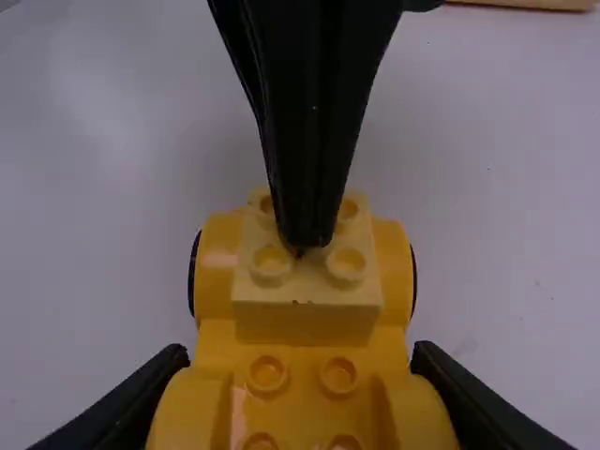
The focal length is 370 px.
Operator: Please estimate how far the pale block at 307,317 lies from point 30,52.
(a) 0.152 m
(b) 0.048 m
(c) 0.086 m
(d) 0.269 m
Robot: (d) 0.269 m
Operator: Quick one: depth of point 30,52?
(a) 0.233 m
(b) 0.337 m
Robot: (a) 0.233 m
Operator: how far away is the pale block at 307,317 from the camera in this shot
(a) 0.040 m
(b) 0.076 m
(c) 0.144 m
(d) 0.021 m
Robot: (b) 0.076 m
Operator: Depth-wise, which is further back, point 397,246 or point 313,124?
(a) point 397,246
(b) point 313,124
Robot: (a) point 397,246
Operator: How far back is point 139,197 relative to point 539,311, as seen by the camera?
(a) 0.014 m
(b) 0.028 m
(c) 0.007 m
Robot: (b) 0.028 m
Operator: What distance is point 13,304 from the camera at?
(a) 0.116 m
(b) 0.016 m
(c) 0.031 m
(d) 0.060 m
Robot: (a) 0.116 m
